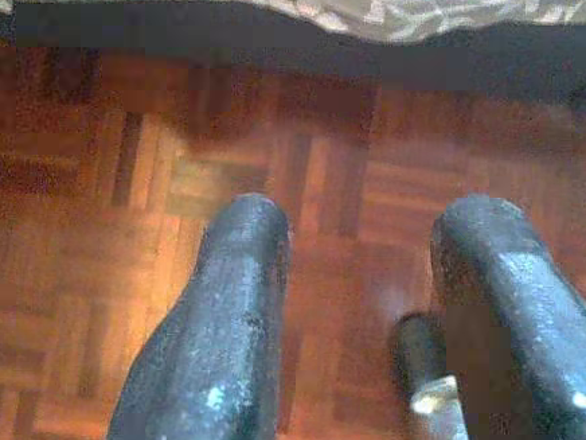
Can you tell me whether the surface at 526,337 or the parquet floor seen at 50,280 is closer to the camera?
the surface at 526,337

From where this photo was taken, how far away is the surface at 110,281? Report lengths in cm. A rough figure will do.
71cm

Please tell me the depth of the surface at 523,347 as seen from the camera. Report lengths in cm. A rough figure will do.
6cm

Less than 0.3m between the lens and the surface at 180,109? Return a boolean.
false

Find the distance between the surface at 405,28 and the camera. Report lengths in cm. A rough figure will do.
40cm

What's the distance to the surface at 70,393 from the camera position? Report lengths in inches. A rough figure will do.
28in

